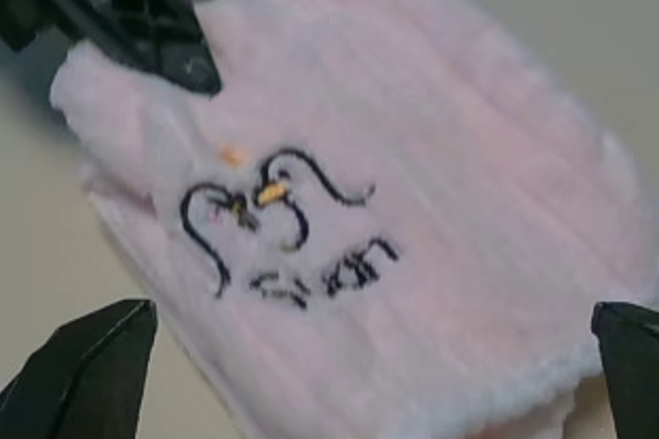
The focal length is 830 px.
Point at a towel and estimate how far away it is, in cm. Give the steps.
Pixel: (463, 178)
Edges: (182, 347), (567, 91)
Apparent size = sqrt((567 - 182)**2 + (347 - 91)**2) = 462 px
True size ~ 13.9 cm
Depth = focal length * true size / apparent size = 830 * 13.9 / 462 = 25.0 cm
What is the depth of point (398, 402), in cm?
19.0
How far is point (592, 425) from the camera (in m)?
0.214
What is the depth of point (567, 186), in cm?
23.6
